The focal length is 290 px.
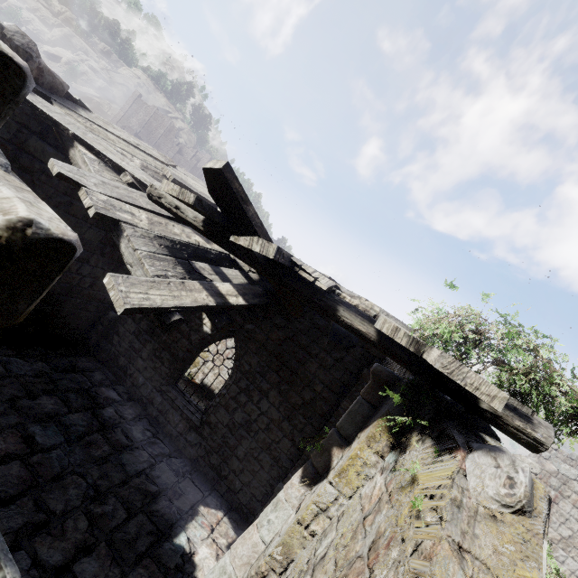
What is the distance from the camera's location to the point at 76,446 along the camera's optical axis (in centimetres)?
742

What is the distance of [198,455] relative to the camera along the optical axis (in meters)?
9.74

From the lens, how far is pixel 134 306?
3586 millimetres

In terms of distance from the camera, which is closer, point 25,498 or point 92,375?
point 25,498

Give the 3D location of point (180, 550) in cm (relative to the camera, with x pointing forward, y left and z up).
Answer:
(693, 261, -627)

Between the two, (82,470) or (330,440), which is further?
(82,470)

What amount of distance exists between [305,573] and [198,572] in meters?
5.18

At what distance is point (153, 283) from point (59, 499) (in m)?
5.75

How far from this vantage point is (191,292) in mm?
4707

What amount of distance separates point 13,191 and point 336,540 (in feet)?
13.9

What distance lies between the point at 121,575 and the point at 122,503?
4.96 feet

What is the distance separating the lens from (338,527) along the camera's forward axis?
362 cm

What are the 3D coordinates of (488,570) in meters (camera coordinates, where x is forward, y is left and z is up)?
(2.04, -1.41, -1.98)

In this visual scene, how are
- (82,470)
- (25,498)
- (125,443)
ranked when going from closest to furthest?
(25,498), (82,470), (125,443)

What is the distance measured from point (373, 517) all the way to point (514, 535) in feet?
4.76

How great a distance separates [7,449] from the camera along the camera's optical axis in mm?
6301

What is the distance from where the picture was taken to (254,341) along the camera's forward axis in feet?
32.8

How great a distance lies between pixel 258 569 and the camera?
13.4 ft

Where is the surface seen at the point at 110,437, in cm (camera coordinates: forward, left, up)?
(837, 516, -430)

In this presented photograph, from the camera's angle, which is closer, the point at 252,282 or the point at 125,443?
the point at 252,282

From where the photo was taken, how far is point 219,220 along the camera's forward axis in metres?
3.92

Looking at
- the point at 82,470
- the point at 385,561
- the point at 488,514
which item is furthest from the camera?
the point at 82,470

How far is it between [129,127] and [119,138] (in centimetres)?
6495
